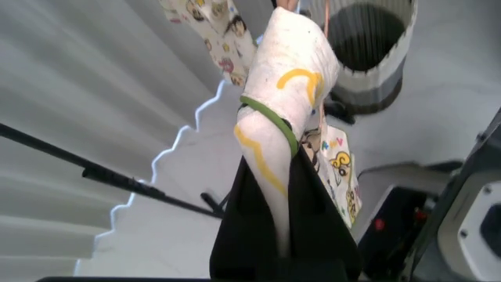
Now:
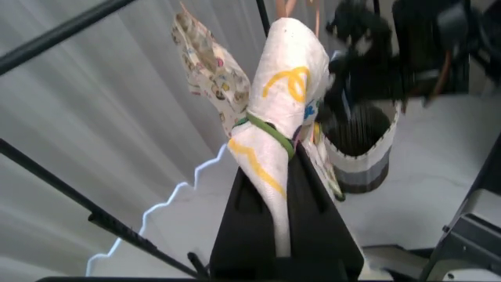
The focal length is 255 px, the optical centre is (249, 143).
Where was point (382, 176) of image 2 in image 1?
[395, 91]
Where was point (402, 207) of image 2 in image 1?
[417, 123]
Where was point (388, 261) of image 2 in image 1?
[405, 178]
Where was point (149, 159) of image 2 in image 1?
[144, 107]
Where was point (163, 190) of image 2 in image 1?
[166, 137]
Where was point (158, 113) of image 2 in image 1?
[142, 55]
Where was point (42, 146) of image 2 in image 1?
[25, 107]
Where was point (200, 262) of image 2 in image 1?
[213, 200]
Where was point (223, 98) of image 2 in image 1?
[202, 18]
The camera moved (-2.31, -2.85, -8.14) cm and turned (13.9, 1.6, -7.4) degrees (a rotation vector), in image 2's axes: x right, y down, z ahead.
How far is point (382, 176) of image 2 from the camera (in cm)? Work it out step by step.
Match in image 1: (395, 91)
Lens distortion: small
Without the rotation = (395, 91) rotated by (-13.9, -1.6, 7.4) degrees = (386, 172)
Parallax in x = 386 - 382 = 4 px, too small to triangulate
Estimated depth ~ 117.0 cm
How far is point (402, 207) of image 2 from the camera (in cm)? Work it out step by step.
Match in image 1: (417, 123)
Lens distortion: small
Without the rotation = (417, 123) rotated by (-13.9, -1.6, 7.4) degrees = (407, 207)
Parallax in x = 407 - 402 = 5 px, too small to triangulate
Estimated depth ~ 116.6 cm
